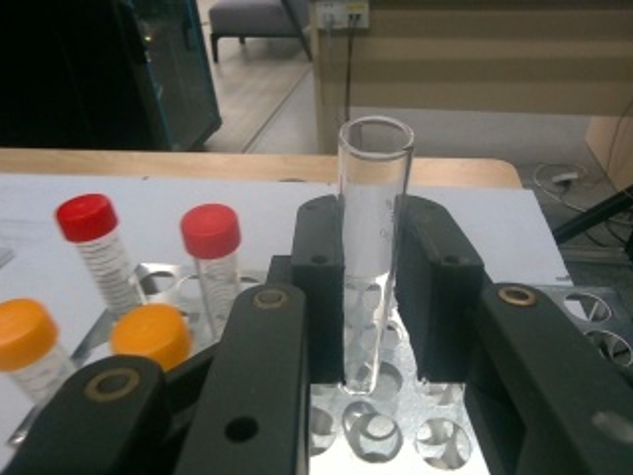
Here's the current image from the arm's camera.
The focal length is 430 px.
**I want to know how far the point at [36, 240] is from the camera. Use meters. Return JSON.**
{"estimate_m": 0.395}

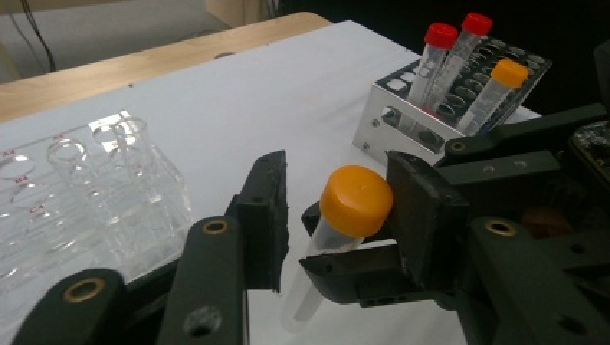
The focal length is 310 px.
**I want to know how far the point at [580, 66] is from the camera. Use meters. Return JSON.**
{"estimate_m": 0.694}

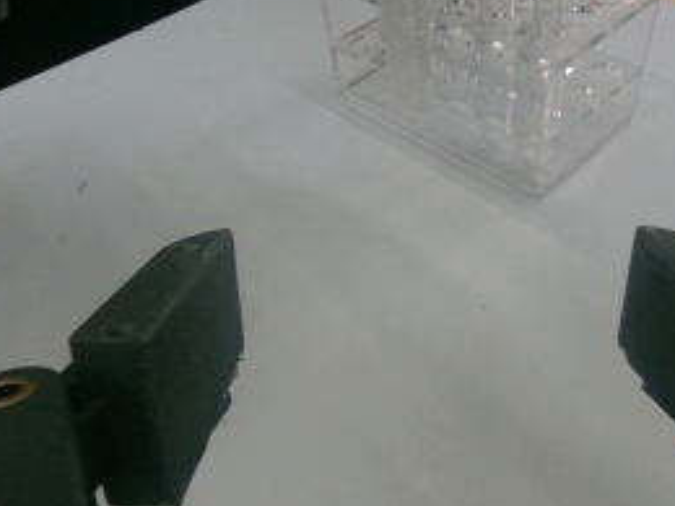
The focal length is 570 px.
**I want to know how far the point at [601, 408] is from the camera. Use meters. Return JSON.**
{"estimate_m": 0.192}

